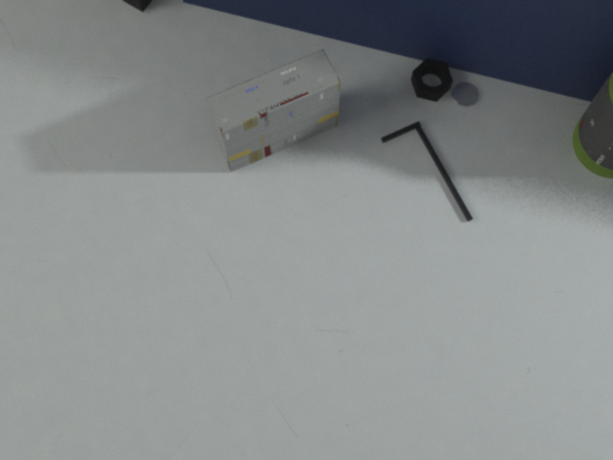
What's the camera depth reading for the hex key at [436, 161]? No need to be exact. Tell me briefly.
25 inches, roughly.
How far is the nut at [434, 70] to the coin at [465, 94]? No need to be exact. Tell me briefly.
Straight line: 1 inch.
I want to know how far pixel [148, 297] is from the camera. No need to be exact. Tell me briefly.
24 inches, roughly.
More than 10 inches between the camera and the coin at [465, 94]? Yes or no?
yes
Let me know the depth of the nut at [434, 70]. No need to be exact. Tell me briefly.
Looks like 25 inches.
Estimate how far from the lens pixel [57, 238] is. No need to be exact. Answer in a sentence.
The depth is 24 inches.
